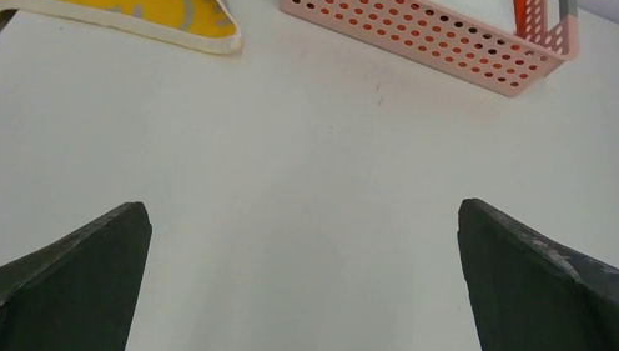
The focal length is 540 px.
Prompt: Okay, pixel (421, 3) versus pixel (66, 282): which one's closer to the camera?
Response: pixel (66, 282)

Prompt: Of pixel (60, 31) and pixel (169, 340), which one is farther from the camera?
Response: pixel (60, 31)

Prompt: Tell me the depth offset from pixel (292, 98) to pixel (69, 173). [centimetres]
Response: -8.4 cm

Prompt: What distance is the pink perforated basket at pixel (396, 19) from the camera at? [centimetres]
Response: 50.5 cm

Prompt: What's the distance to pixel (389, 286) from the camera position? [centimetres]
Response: 43.7 cm

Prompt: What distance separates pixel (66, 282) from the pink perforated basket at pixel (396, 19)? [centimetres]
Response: 45.8 cm

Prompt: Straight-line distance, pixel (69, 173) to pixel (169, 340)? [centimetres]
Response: 14.6 cm

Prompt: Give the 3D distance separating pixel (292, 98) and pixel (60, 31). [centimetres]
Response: 20.8 cm

